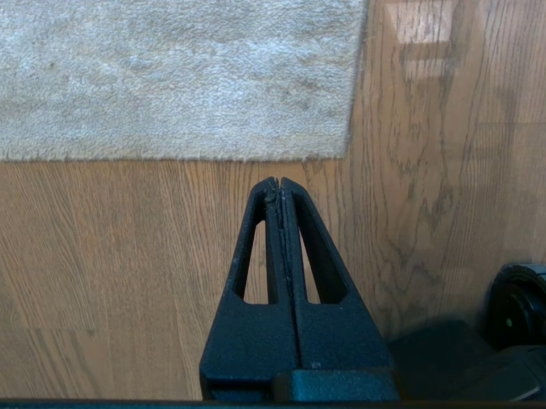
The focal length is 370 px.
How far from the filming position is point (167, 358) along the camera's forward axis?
592 millimetres

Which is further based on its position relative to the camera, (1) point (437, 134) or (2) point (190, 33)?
(1) point (437, 134)

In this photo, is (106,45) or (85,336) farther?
(85,336)

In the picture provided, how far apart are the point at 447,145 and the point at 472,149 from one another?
31 mm

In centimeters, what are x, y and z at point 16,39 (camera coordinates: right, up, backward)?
(-28.5, 18.4, -38.6)

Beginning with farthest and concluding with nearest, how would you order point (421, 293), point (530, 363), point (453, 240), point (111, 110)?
point (421, 293)
point (453, 240)
point (111, 110)
point (530, 363)

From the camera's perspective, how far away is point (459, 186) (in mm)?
478

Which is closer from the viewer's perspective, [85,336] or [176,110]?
[176,110]

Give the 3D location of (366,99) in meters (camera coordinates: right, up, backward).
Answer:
(0.107, 0.121, -0.433)

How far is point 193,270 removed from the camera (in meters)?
0.520

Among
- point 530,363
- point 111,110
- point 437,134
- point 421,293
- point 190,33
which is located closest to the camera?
point 530,363

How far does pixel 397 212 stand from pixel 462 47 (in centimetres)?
20.2

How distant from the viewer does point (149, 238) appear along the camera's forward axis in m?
0.499

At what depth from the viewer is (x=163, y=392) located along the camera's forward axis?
0.623 m

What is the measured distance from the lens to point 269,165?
46.3cm

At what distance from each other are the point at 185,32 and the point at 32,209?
319 millimetres

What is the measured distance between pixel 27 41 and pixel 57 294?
0.362 m

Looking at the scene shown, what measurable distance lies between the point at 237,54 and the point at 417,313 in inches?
17.43

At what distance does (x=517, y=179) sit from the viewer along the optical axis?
475 millimetres

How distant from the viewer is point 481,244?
0.512m

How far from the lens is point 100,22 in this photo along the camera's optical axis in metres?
0.382

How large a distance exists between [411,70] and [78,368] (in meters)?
0.684

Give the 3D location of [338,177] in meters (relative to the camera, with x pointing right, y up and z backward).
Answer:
(0.081, 0.034, -0.471)
